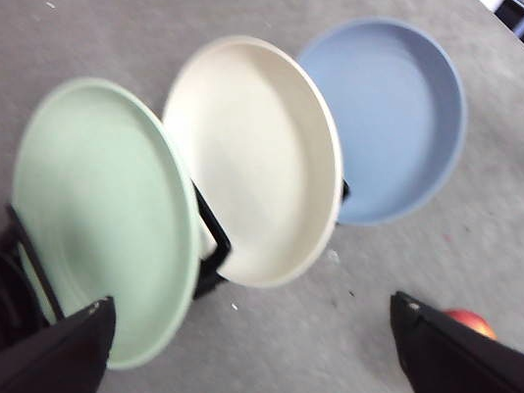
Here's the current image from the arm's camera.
### Fingertips to the green plate seen at (103,201), what's the distance (millimetres)? Roughly is fine.
249

### how far ahead along the gripper direction is the blue plate seen at (389,85)
Answer in millimetres. Roughly is fine.
350

### Which direction along the image's vertical axis must the gripper shift to point at the blue plate seen at (389,85)?
up

